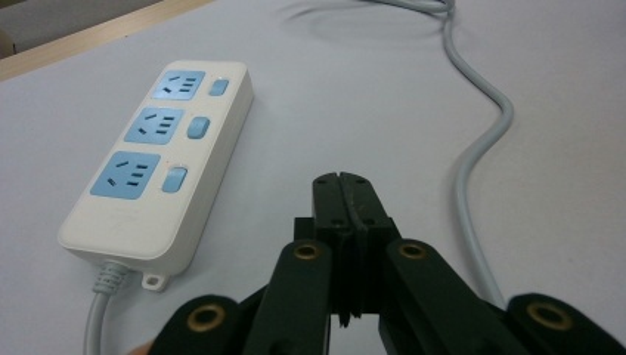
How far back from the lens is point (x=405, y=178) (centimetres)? 21.7
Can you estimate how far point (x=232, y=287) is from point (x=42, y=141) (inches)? 8.5
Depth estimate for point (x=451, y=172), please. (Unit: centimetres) 21.7
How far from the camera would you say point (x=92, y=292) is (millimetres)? 188
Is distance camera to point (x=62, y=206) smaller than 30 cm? Yes.
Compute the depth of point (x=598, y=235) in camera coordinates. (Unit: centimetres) 18.6
